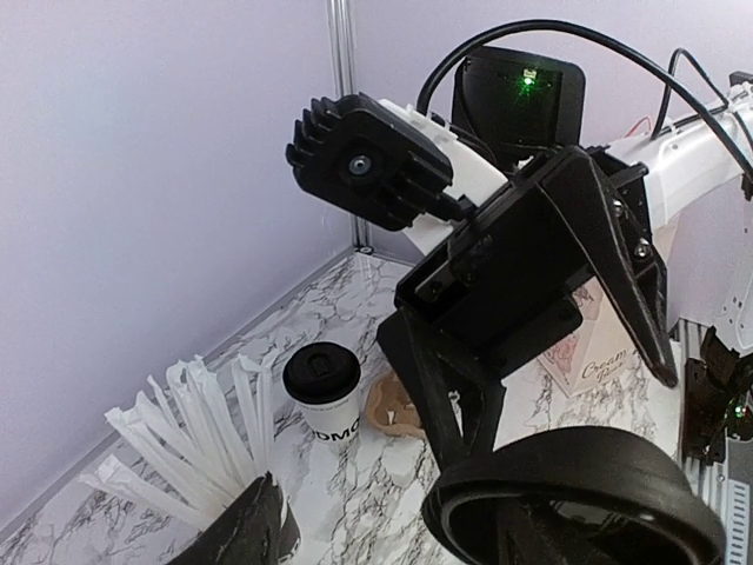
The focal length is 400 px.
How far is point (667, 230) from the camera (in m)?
0.38
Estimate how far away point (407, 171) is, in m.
0.14
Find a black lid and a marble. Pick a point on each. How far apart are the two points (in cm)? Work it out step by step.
Black lid: pixel (322, 371), depth ≈ 43.2 cm
Marble: pixel (357, 493), depth ≈ 42.2 cm
Difference in the image plane ≈ 15.2 cm
Depth difference = 43.2 - 42.2 = 1.0 cm
Total distance = √(difference in the image plane² + depth difference²) = √(15.2² + 1.0²) = 15.2 cm
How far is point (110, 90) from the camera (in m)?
0.40
